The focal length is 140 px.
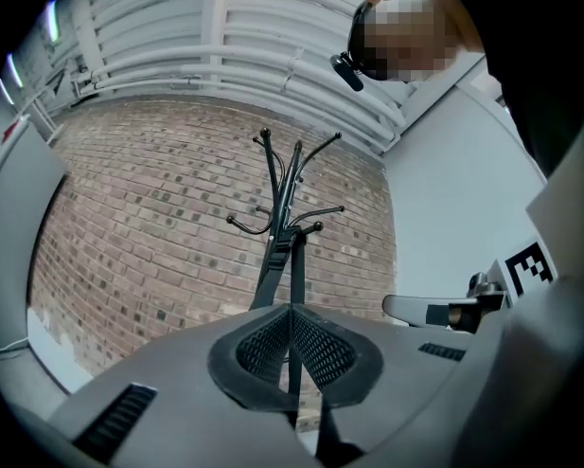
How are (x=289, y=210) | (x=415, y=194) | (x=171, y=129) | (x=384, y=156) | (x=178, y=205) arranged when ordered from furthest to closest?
(x=384, y=156)
(x=415, y=194)
(x=171, y=129)
(x=178, y=205)
(x=289, y=210)

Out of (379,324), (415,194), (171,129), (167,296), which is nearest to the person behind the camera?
(379,324)

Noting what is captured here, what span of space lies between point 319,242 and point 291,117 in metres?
1.129

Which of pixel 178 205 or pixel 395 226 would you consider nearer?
pixel 178 205

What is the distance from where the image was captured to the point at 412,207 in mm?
924

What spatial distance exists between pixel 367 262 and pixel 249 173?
887mm

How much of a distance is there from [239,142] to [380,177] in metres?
1.220

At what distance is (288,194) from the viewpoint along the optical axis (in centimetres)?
40.4

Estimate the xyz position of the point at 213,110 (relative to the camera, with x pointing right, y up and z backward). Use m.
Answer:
(-0.615, 0.983, -0.831)

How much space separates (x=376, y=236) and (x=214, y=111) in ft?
5.078

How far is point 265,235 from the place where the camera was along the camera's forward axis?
678 mm

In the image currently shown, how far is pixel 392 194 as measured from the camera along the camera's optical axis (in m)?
1.132

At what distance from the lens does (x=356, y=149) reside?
3.944 ft

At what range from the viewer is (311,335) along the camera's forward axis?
0.248 ft

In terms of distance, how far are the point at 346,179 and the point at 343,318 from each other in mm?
1095

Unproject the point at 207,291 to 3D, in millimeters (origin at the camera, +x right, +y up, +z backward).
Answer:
(-357, -244, -528)

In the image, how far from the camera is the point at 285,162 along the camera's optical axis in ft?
2.809

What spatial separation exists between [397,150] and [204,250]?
1.836m

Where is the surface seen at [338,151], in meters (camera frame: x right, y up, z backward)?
(0.395, 0.703, -1.085)

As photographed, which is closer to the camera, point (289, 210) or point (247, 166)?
point (289, 210)

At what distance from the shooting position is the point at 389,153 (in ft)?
4.099

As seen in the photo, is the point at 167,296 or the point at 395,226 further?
the point at 395,226

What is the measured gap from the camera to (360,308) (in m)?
0.723
